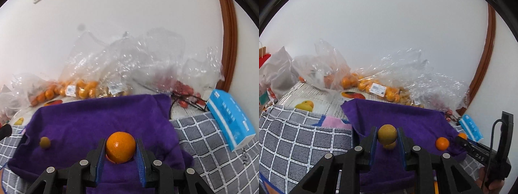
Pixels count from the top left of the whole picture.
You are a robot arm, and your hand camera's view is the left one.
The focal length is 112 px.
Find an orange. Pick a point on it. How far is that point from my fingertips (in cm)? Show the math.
Where the fingertips would meet: pixel (121, 144), depth ≈ 12.9 cm
Orange: pixel (120, 146), depth ≈ 10.0 cm
Forward = object depth - fingertip depth = 10.0 - 12.9 = -2.9 cm
Right of the fingertips ≈ -0.1 cm
Down from the fingertips ≈ -0.6 cm
Distance = sqrt(forward^2 + right^2 + down^2) = sqrt((-2.9)^2 + (-0.1)^2 + (-0.6)^2) = 3.0 cm
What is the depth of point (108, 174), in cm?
15.8
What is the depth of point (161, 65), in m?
0.235
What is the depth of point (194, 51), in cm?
31.8
